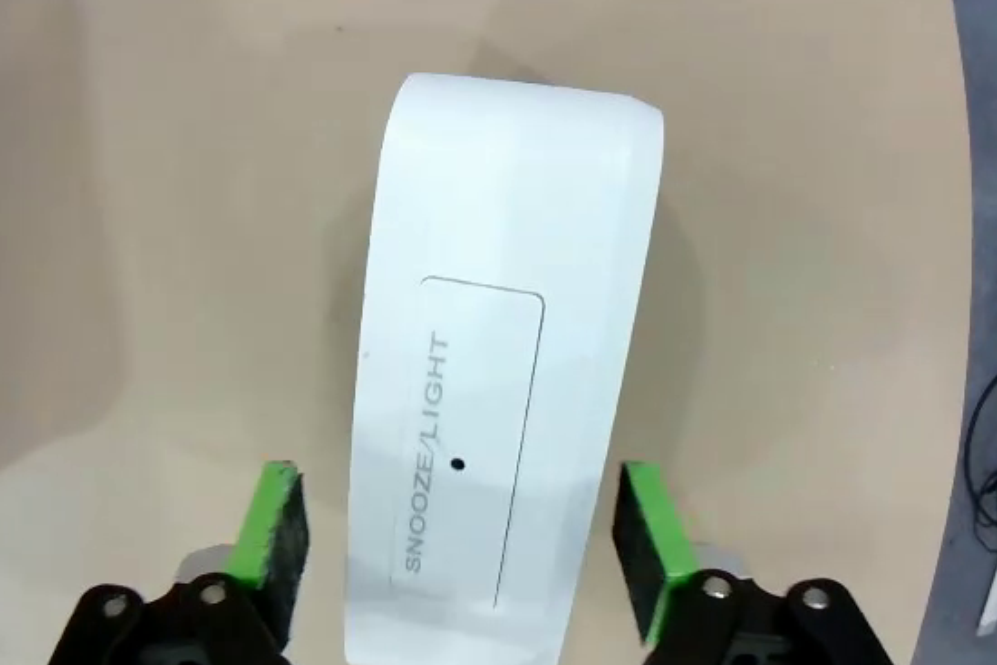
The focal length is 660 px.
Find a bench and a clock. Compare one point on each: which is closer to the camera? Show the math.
Bench: at (153, 221), depth: about 17.7 cm
Clock: at (512, 258), depth: about 10.7 cm
Compare the depths: 10.7 < 17.7
Closer: clock
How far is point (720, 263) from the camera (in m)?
0.179
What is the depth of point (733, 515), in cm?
19.9
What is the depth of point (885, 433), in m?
0.192
